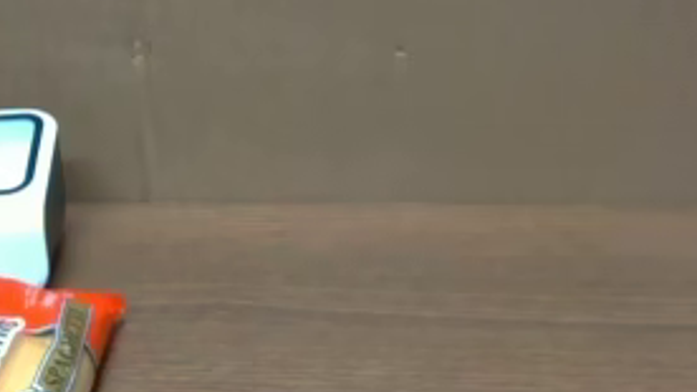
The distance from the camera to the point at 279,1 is 59.5 cm.
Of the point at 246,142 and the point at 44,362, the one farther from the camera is the point at 246,142.
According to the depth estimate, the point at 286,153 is 64.2 cm from the camera.
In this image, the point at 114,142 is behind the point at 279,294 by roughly 12.3 cm.
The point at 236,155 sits 64.4 cm from the camera.
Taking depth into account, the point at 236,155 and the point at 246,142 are 1.4 cm apart.
